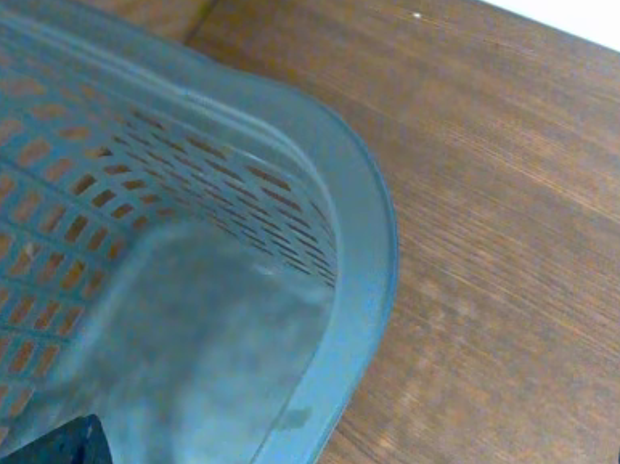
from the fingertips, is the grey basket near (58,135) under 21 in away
Yes.
